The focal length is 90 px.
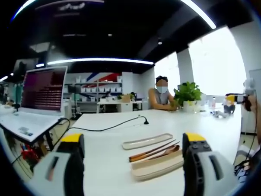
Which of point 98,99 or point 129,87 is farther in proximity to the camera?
point 129,87

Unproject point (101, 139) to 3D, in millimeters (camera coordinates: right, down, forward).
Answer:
(-140, 200, 384)

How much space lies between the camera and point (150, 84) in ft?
15.656

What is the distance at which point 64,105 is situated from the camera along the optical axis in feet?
8.900

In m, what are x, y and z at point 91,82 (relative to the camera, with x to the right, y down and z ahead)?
(-2.180, -0.839, 4.598)

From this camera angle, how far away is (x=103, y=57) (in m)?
3.446

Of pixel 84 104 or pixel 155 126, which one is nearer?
pixel 155 126

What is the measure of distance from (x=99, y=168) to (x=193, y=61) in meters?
3.166

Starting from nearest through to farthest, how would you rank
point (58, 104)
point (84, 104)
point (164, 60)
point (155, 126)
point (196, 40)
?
point (58, 104) → point (155, 126) → point (196, 40) → point (164, 60) → point (84, 104)

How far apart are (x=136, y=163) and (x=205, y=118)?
0.712 m

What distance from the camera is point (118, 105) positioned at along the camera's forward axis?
3.280 m

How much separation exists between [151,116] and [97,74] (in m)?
4.735

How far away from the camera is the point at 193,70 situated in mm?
2218

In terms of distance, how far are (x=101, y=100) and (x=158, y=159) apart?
10.430 ft

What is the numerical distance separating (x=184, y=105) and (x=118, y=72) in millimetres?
4845

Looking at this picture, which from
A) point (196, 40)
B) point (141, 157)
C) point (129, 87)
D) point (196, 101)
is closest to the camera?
point (141, 157)

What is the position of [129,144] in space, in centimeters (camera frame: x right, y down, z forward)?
(-0.6, 19.9, 34.9)

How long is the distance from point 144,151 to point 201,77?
8.987ft

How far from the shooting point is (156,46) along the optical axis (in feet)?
9.077

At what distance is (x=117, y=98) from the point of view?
3490mm

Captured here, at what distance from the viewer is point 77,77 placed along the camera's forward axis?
4.332 metres

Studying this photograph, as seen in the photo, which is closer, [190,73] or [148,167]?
[148,167]

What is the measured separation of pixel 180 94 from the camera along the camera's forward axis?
3.191ft
